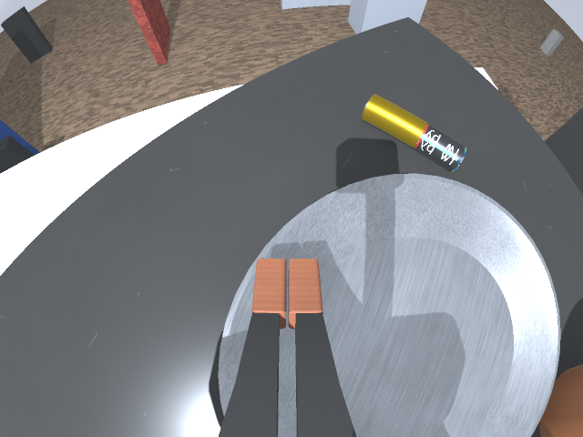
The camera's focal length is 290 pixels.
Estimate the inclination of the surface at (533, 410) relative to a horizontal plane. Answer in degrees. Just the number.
29
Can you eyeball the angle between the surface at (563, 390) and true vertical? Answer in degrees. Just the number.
15
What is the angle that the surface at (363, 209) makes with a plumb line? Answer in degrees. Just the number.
63
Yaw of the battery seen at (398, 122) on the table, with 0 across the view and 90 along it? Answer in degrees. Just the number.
32
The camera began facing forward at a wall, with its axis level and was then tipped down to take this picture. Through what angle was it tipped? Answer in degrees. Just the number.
72
